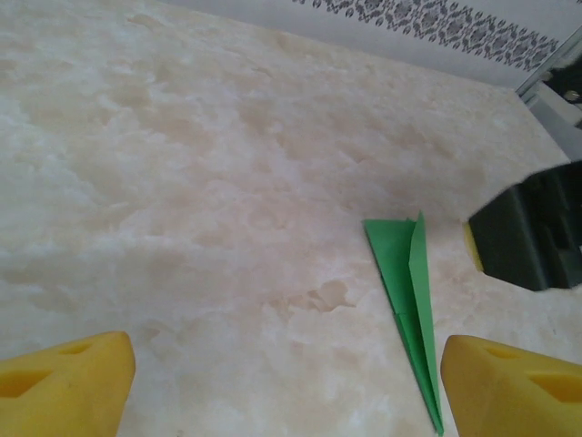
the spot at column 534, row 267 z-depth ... 0.190m
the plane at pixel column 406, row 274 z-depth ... 0.350m
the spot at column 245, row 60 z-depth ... 0.466m
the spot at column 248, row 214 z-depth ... 0.329m
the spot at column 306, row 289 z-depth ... 0.306m
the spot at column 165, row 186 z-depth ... 0.314m
